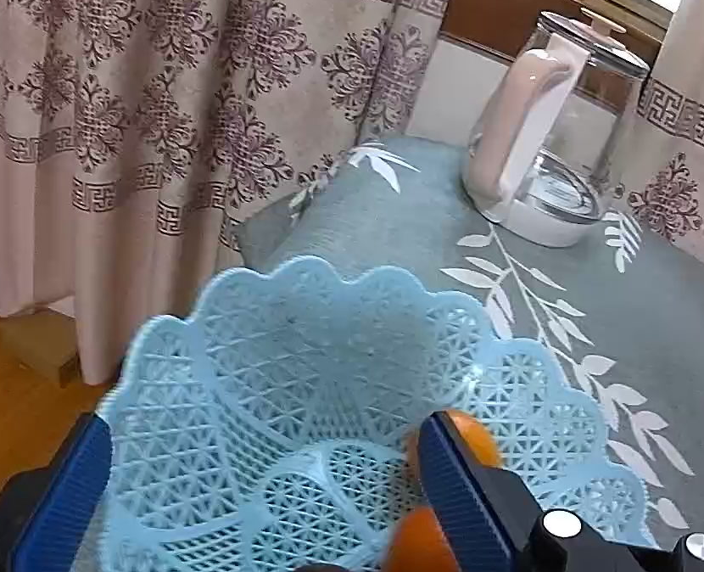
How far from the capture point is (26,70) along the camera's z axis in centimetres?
69.5

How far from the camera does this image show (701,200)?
58.0 cm

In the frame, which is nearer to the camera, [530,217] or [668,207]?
[530,217]

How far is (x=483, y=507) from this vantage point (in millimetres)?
86

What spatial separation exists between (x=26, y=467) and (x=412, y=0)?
999 mm

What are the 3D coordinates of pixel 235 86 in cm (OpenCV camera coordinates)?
(-15.1, -27.2, 65.9)

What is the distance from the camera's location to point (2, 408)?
869 millimetres

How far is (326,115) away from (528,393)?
481 mm

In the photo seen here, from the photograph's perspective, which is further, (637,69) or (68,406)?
(68,406)

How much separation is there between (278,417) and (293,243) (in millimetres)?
141

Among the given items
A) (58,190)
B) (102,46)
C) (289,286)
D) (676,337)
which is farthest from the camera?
(58,190)

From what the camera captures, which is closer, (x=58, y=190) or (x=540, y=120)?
(x=540, y=120)

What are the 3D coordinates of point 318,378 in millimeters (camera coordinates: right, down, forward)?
(-14, 40, 224)

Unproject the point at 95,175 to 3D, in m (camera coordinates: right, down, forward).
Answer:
(-0.375, -0.167, 0.693)

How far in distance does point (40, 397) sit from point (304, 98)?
2.652 feet

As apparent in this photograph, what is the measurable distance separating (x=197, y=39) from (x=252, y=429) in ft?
1.815

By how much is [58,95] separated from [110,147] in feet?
0.704

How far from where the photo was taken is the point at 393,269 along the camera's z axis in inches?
9.39

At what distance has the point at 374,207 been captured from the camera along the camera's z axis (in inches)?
14.94

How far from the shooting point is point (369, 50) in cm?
57.1

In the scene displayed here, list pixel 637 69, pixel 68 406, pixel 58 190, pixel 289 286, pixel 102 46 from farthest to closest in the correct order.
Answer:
1. pixel 68 406
2. pixel 58 190
3. pixel 102 46
4. pixel 637 69
5. pixel 289 286

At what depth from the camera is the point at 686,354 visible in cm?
38.4

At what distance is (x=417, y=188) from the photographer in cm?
43.6
